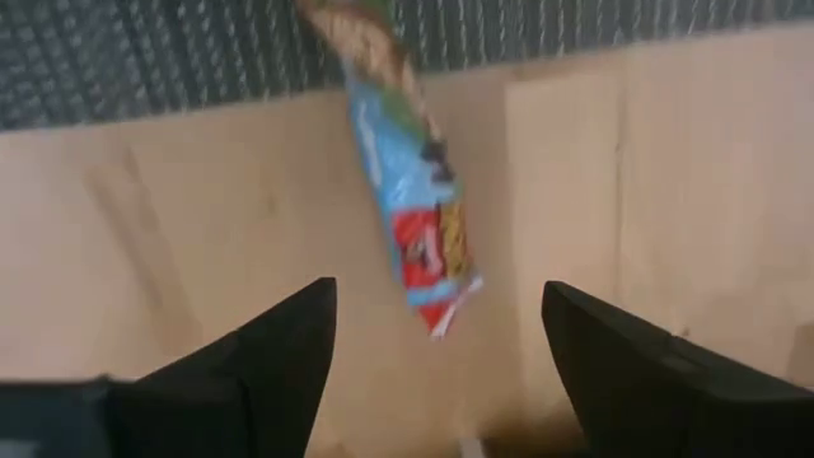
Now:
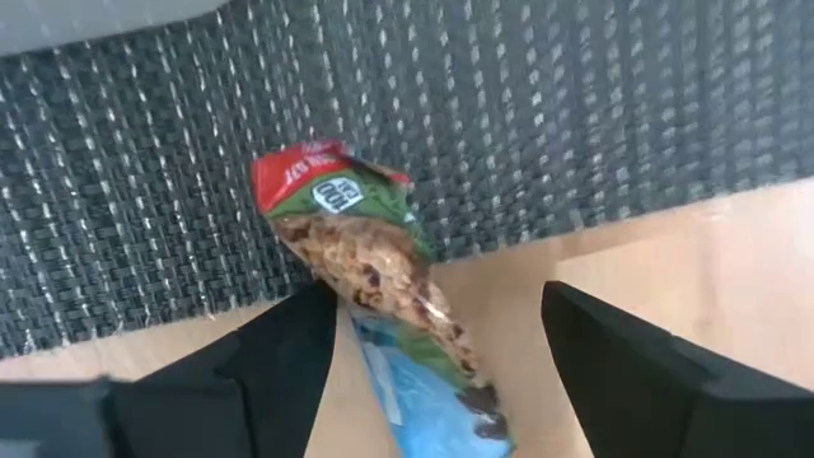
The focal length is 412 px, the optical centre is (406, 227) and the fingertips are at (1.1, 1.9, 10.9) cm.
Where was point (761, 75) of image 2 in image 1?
out of view
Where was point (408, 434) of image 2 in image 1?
[386, 190]
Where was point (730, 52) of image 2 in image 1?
out of view
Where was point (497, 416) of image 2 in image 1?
[446, 166]
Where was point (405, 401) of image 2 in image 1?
[385, 162]
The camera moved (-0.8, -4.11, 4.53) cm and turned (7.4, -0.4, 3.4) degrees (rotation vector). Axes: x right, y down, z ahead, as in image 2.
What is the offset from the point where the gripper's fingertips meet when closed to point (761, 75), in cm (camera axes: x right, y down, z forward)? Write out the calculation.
Match in image 1: out of view, so can't triangulate
Depth ≈ 10.9 cm
Right of the camera = (x − centre x) × depth / focal length = (761 − 406) × 10.9 / 412 = 9.4 cm
Down from the camera = (y − centre y) × depth / focal length = (75 − 227) × 10.9 / 412 = -4.0 cm
Offset = (right, down, depth) − fingertips = (9.4, -4.0, 10.9) − (1.1, 1.9, 10.9) = (8.3, -5.9, 0.0) cm
Would the fingertips close on that exact spot? no
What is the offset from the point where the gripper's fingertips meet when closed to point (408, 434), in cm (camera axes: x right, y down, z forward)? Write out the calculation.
Match in image 1: (386, 190)
Lens distortion: small
Without the rotation = (386, 190) rotated by (-7.4, 0.4, -3.4) degrees = (388, 244)
Shift in y = 244 − 434 = -190 px
Pixels from centre = 244 − 227 = 17 px
Depth = (focal length × move down − pixels from centre × move ahead) / shift = (412 × (-4.11) − 17 × 4.53) / (-190) = (-1693.32 − 77.01) / (-190) = -1770.33 / (-190) = 9.3 cm
Right of the camera = (x − centre x) × depth / focal length = (408 − 406) × 9.3 / 412 = 0.0 cm
Down from the camera = (y − centre y) × depth / focal length = (434 − 227) × 9.3 / 412 = 4.7 cm
Offset = (right, down, depth) − fingertips = (0.0, 4.7, 9.3) − (1.1, 1.9, 10.9) = (-1.1, 2.8, -1.6) cm
Would the fingertips close on that exact spot? no
